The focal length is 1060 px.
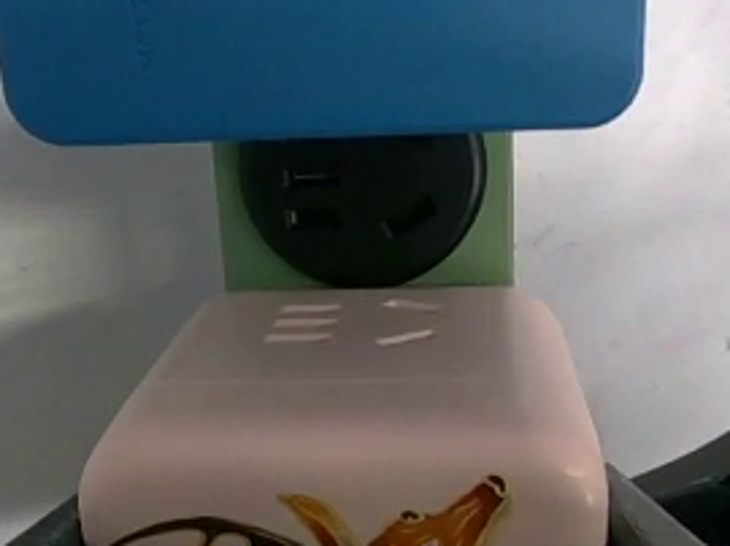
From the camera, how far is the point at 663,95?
0.29 metres

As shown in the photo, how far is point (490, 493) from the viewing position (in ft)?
0.34

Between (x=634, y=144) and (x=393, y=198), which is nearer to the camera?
(x=393, y=198)

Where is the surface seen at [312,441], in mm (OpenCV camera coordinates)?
(-5, 17, 108)

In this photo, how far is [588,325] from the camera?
11.27 inches

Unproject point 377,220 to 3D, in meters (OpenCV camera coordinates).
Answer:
(0.002, -0.008, 0.157)

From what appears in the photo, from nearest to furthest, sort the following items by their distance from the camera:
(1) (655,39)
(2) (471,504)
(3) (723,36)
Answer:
(2) (471,504) → (1) (655,39) → (3) (723,36)

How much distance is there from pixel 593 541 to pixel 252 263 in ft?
0.24

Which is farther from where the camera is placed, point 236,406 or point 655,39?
point 655,39

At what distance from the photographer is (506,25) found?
0.11 metres

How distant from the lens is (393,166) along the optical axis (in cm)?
15.4

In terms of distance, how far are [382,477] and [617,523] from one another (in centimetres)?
2.9

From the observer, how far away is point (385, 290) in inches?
5.97

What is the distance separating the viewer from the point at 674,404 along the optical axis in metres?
0.32

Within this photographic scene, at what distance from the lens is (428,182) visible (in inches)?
6.10

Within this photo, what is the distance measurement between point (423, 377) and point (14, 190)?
9.4cm

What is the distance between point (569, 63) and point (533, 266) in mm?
164

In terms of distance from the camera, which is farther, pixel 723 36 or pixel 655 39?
pixel 723 36

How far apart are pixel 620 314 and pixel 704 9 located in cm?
9.2

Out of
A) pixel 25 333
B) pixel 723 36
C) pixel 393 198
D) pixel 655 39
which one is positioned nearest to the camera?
pixel 393 198

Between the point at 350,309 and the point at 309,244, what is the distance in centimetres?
1.8

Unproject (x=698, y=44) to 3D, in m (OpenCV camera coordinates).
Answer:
(0.097, -0.066, 0.302)

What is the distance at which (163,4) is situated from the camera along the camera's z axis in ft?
0.34
